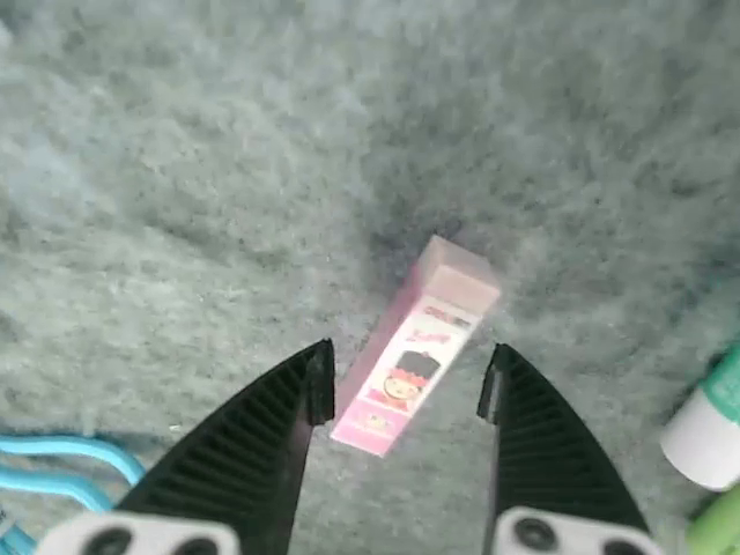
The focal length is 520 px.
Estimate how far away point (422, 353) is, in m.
0.124
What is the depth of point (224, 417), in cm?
9.8
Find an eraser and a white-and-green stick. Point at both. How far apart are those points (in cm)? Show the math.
Eraser: pixel (415, 346), depth ≈ 12.3 cm
White-and-green stick: pixel (703, 435), depth ≈ 14.1 cm
Offset in the image plane ≈ 8.3 cm
Depth offset = 14.1 - 12.3 = 1.8 cm
Straight-line distance = sqrt(offset in the image plane^2 + depth offset^2) = sqrt(8.3^2 + 1.8^2) = 8.5 cm
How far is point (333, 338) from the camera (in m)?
0.142
